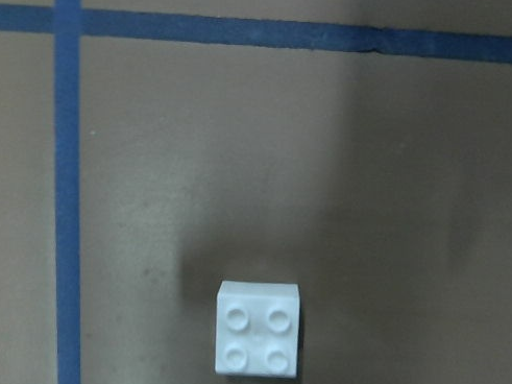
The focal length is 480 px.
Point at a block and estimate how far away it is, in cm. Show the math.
Location: (257, 313)
Opposite edges: (255, 375), (259, 283)
Span in the image = √((259 - 255)² + (375 - 283)²) = 92 px
Actual span ≈ 3.6 cm
Distance = focal length · actual span / span in the image = 480 · 3.6 / 92 = 18.8 cm
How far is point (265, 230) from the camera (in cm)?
20.3
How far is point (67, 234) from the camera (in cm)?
20.2
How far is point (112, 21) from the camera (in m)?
0.19
